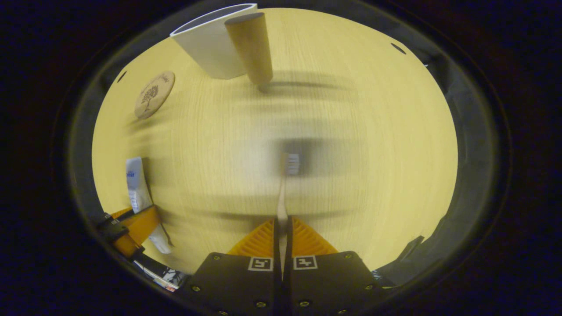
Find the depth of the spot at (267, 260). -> The camera is 7.2 centimeters from the spot at (267, 260).
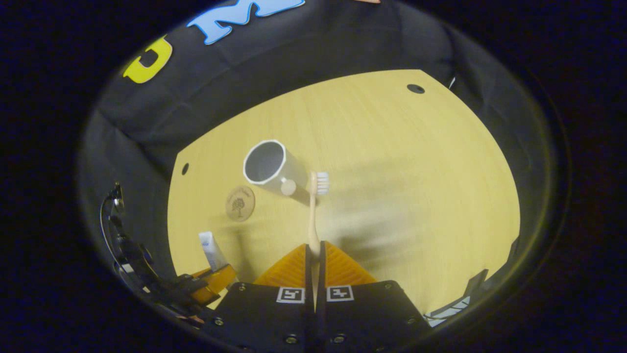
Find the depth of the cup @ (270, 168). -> The camera is 28.3 centimeters from the cup @ (270, 168).
